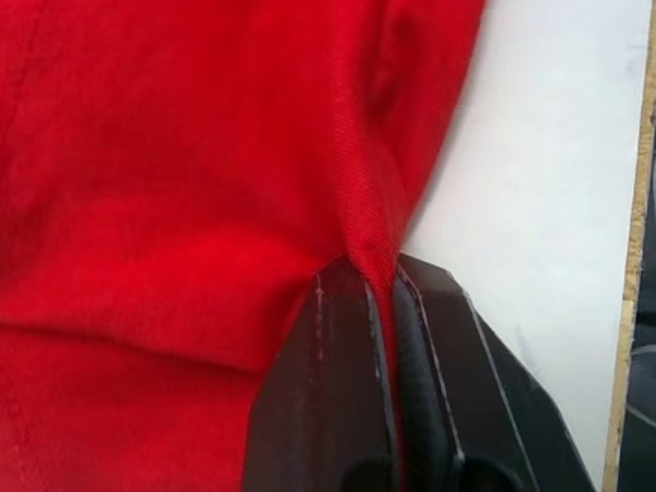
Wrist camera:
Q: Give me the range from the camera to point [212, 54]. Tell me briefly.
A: Approximately 10.0 centimetres.
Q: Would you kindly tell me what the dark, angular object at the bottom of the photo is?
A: A gripper's jaws
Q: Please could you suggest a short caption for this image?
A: Gripper pinching red cloth
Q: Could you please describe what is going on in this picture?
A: A dark gripper with two angular jaws is pinching a fold of bright red fabric, which fills much of the left side of the view. Beneath it is a smooth white surface with a tan, wood-like edge on the right. Beyond that edge are some dark, indistinct things.
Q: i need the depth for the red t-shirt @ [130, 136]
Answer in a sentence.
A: The camera is 9.7 centimetres from the red t-shirt @ [130, 136].
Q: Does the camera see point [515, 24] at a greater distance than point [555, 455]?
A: Yes
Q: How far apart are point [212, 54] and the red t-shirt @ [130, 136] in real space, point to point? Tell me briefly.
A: 2.0 centimetres or so.
